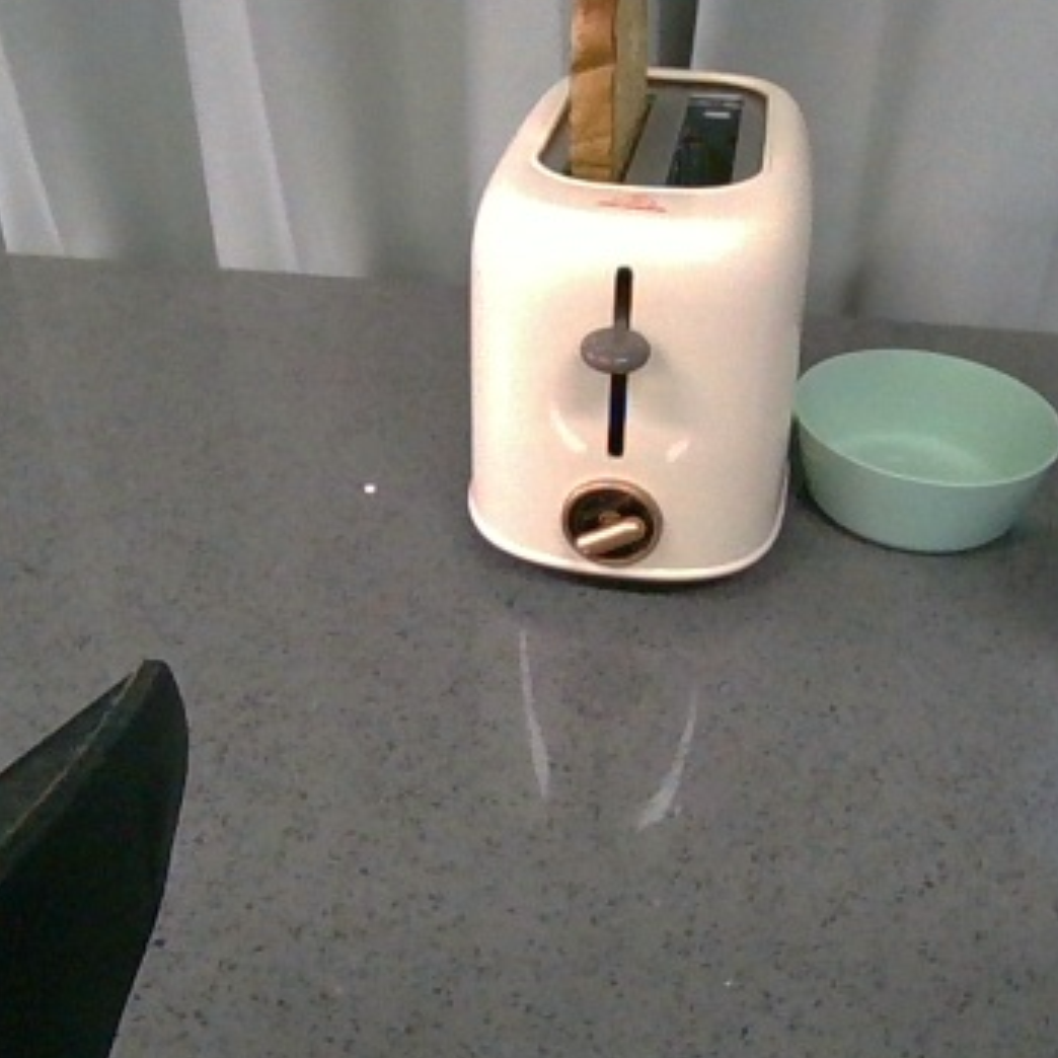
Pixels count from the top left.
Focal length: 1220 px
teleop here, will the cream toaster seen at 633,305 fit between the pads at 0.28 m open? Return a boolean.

true

